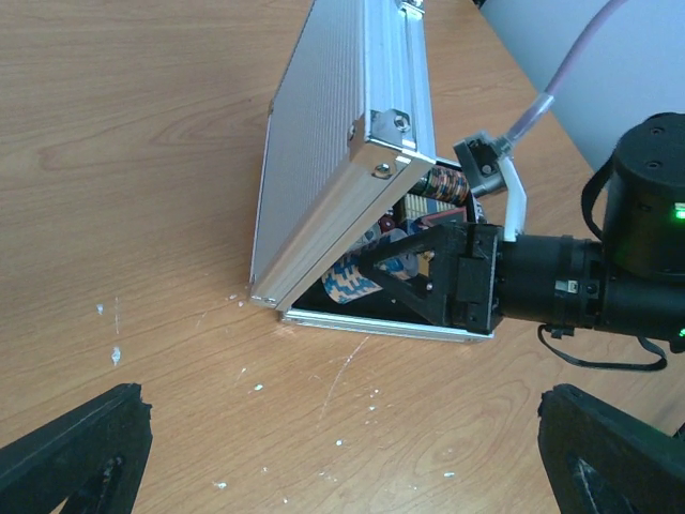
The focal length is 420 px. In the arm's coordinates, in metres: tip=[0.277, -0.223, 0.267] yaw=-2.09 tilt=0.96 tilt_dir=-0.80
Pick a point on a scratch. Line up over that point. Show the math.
Scratch: pixel (358, 348)
Going straight down, the gripper lands at: (217, 453)
Gap right in the picture ≈ 0.112 m
Gap up in the picture ≈ 0.090 m
Picture right, in the arm's axes = (cos(yaw), sin(yaw)) = (cos(-2.09), sin(-2.09)) = (-0.496, -0.868)
Picture up, in the arm's axes = (-sin(yaw), cos(yaw)) = (0.868, -0.496)
Move = gap right · picture right + gap up · picture up = 0.112 · (-0.496, -0.868) + 0.090 · (0.868, -0.496) = (0.023, -0.142) m
Goal = tip + move = (0.277, -0.223) + (0.023, -0.142) = (0.300, -0.365) m
Length of the move = √(0.023² + (-0.142)²) = 0.144 m
Already lined up (within 0.02 m)? 0.144 ≥ 0.02, so no
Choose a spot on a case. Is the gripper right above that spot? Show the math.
Case: pixel (350, 139)
Going straight down, the gripper lands at: (217, 453)
Gap right in the picture ≈ 0.012 m
Gap up in the picture ≈ 0.107 m
Picture right, in the arm's axes = (cos(yaw), sin(yaw)) = (cos(-2.09), sin(-2.09)) = (-0.496, -0.868)
Picture up, in the arm's axes = (-sin(yaw), cos(yaw)) = (0.868, -0.496)
Move = gap right · picture right + gap up · picture up = 0.012 · (-0.496, -0.868) + 0.107 · (0.868, -0.496) = (0.087, -0.063) m
Goal = tip + move = (0.277, -0.223) + (0.087, -0.063) = (0.364, -0.286) m
Length of the move = √(0.087² + (-0.063)²) = 0.107 m
Lined up (within 0.02 m)? 0.107 ≥ 0.02, so no
